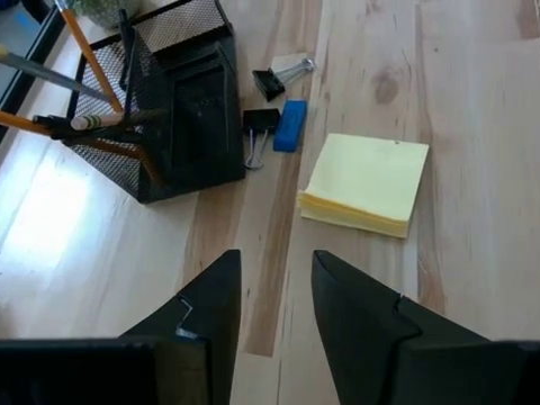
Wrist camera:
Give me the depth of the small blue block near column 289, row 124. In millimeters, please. About 317 mm
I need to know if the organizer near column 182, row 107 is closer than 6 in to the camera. Nope
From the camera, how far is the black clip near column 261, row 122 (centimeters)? About 32.5 cm
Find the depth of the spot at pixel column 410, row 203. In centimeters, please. About 25.1 cm
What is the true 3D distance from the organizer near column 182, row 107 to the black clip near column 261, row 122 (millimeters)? About 81 mm
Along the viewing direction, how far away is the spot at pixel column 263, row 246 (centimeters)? About 28.0 cm
